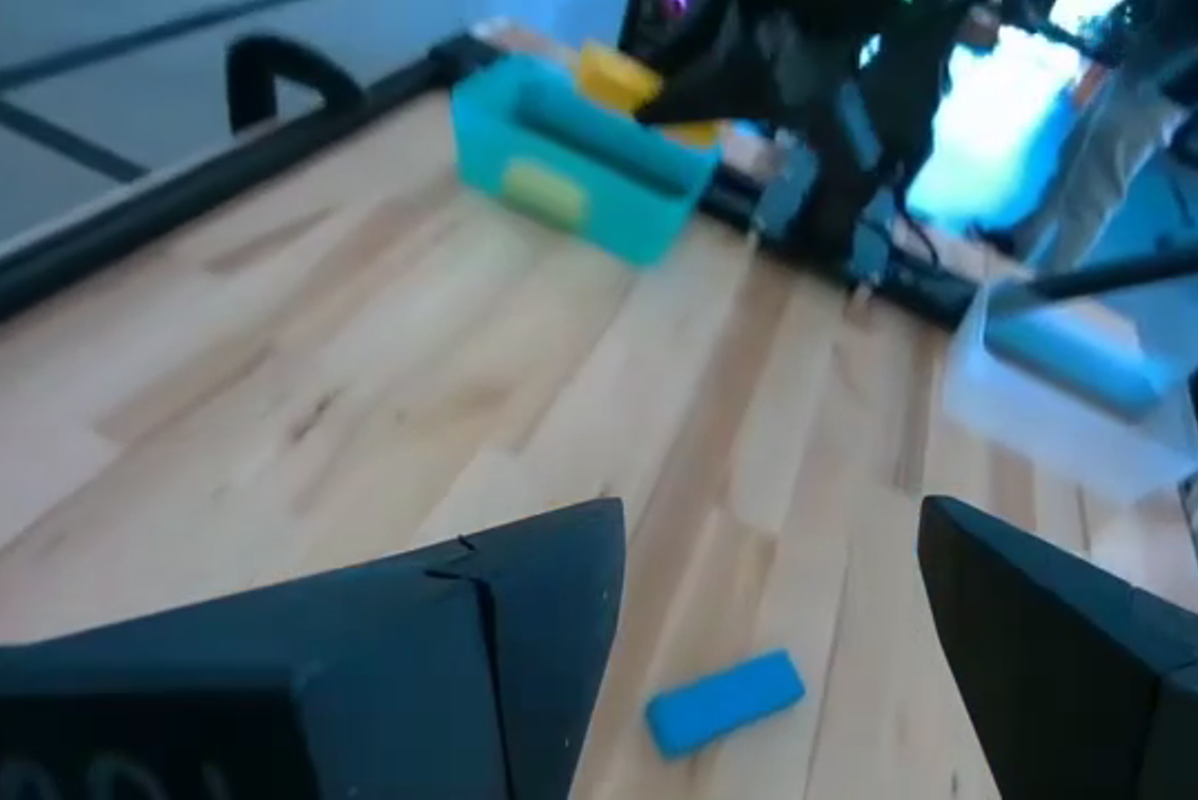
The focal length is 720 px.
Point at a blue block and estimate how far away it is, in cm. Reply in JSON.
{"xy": [727, 700], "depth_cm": 33.5}
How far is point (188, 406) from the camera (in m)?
0.355
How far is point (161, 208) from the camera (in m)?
0.417
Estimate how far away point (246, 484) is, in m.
0.339
